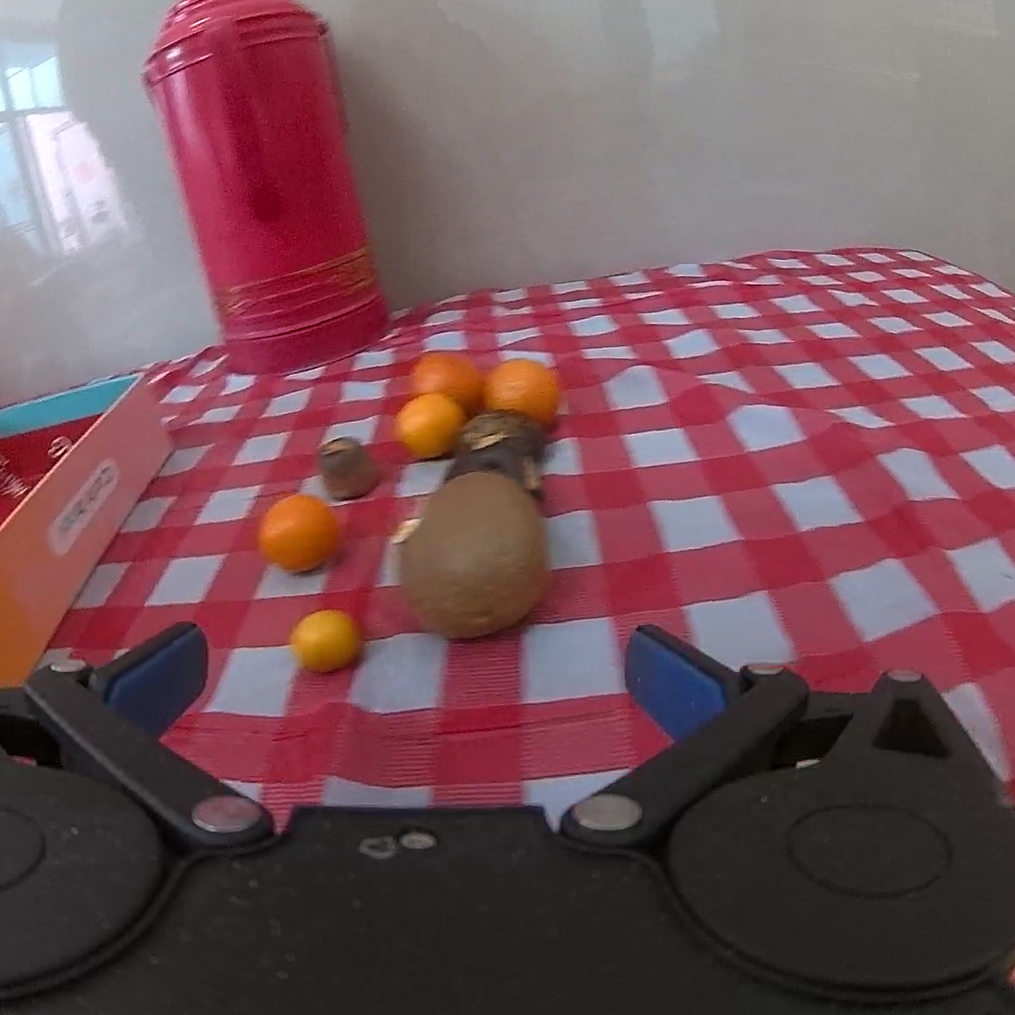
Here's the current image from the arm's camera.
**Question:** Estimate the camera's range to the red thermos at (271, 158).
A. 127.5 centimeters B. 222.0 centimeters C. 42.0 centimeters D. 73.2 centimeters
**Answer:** C. 42.0 centimeters

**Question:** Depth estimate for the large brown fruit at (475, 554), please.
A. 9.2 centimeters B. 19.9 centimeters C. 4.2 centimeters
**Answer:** B. 19.9 centimeters

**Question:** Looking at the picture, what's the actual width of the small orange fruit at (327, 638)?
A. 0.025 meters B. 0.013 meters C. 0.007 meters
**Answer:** A. 0.025 meters

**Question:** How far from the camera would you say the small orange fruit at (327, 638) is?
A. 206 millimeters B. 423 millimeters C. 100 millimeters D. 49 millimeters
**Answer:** A. 206 millimeters

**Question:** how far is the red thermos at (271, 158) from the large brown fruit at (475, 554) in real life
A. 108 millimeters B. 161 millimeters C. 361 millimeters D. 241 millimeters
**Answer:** C. 361 millimeters

